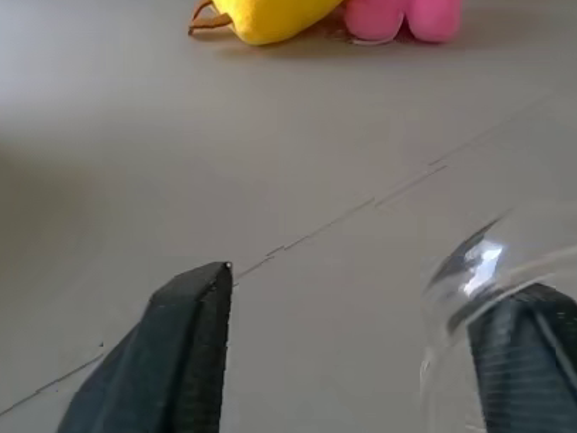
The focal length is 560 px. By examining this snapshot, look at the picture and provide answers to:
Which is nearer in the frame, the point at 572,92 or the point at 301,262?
the point at 301,262

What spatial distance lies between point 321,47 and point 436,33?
76 millimetres

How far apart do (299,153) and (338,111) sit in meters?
0.047

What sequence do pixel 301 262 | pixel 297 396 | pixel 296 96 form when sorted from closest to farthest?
pixel 297 396, pixel 301 262, pixel 296 96

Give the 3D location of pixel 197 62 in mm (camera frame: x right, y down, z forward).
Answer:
(-56, -93, 342)

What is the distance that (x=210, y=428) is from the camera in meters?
0.078

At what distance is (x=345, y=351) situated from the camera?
172 millimetres

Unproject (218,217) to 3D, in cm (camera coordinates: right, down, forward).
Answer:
(-2.8, 0.0, 22.6)

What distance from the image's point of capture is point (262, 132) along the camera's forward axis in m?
0.280

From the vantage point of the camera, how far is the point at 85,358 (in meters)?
0.171

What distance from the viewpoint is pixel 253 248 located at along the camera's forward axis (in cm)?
21.1

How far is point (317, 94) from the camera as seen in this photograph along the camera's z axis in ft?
1.022

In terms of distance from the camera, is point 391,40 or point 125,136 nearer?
point 125,136

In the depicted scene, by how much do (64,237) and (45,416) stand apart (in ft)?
0.266

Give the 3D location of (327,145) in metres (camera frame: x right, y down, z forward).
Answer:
(0.019, -0.034, 0.271)

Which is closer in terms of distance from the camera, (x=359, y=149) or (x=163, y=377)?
(x=163, y=377)

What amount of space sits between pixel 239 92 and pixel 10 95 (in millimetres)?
129

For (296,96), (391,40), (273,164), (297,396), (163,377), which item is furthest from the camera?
(391,40)

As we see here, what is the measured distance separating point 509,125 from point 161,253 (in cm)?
19.1

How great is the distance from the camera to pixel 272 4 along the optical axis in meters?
0.345

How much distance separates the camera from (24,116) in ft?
0.964

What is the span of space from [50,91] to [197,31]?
0.112 m

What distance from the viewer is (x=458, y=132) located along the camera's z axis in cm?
28.2
